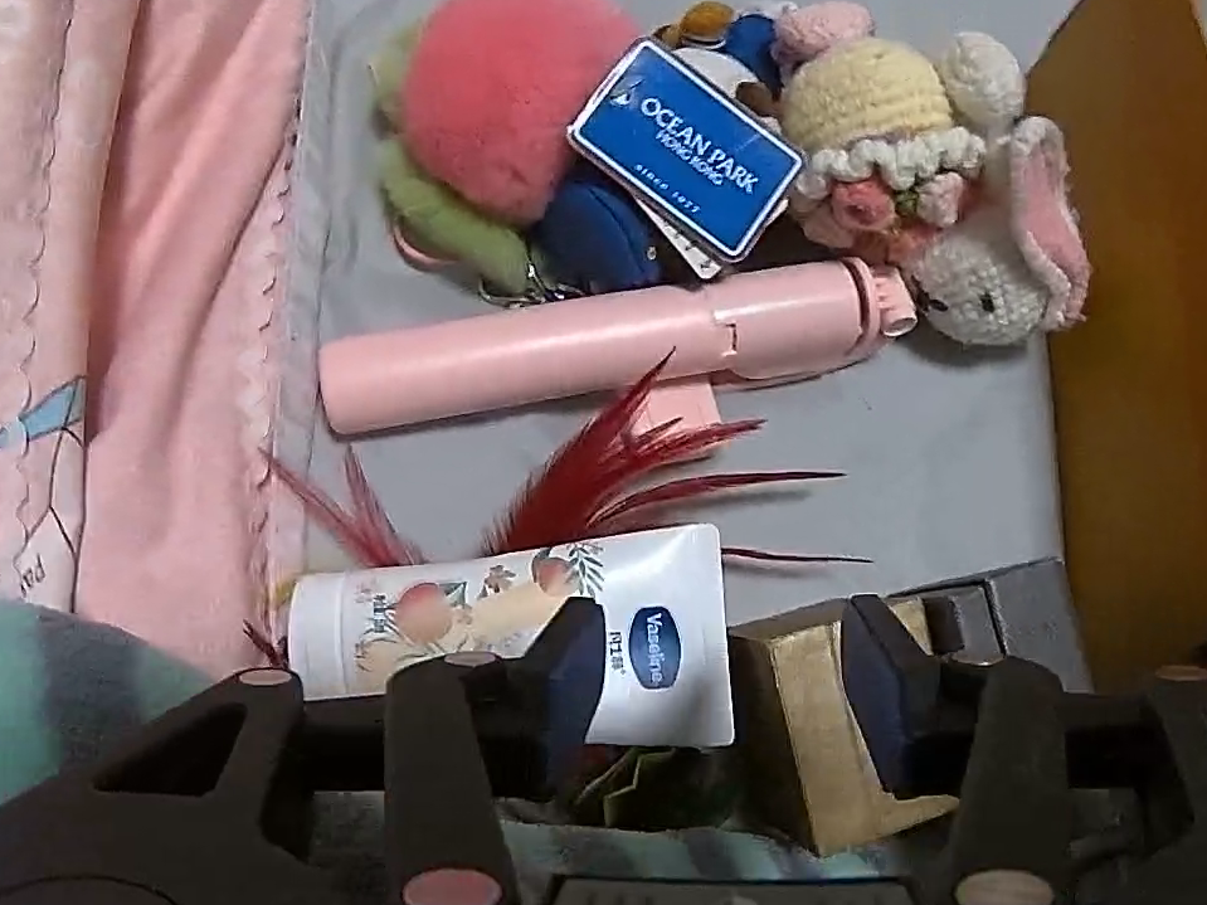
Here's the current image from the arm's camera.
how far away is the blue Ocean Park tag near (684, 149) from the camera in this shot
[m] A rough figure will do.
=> 0.25 meters
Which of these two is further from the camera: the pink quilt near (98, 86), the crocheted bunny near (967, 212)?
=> the crocheted bunny
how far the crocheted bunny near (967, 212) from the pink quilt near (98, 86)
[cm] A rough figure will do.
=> 25 centimeters
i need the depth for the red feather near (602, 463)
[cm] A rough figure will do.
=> 25 centimeters
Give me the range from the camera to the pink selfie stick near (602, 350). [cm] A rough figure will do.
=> 26 centimeters
